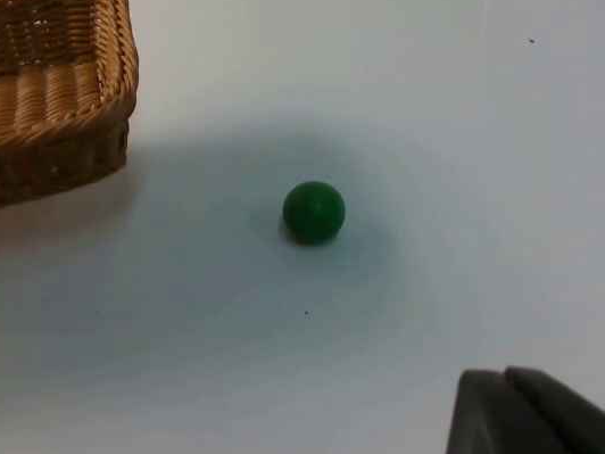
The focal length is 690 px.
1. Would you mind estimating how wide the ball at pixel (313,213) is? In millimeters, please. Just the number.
44
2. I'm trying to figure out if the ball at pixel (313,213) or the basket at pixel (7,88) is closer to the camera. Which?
ball
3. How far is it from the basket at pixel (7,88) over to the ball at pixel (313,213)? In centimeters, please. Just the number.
27.2
